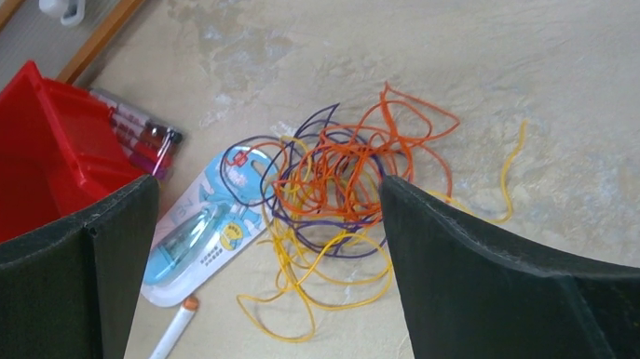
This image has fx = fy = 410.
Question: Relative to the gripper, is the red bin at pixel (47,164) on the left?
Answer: Yes

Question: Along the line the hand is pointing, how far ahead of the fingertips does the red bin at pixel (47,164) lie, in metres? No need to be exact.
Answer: Approx. 0.17 m

